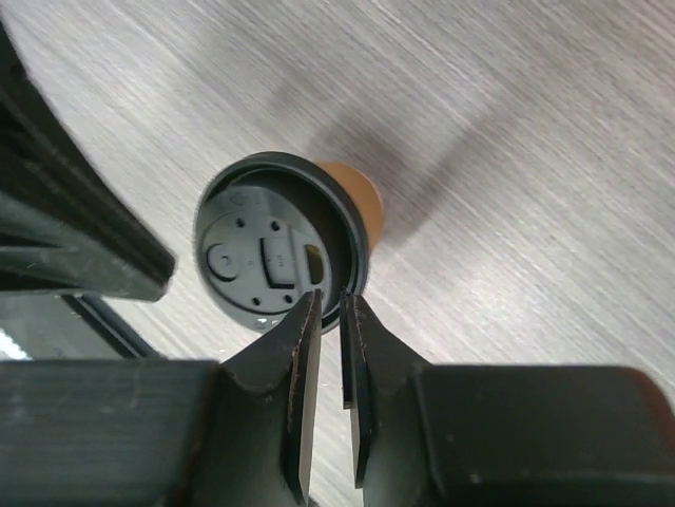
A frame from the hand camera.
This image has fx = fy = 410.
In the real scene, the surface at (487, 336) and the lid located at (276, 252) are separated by 16 centimeters, point to point.
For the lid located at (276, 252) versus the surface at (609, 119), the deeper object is the surface at (609, 119).
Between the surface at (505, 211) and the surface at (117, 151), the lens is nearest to the surface at (505, 211).
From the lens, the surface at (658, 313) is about 23 centimeters away.
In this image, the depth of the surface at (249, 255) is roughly 18 centimeters.
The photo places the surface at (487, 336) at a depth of 27 centimeters.
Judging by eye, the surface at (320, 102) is 25 centimeters from the camera.
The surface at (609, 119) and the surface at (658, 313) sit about 11 centimeters from each other.
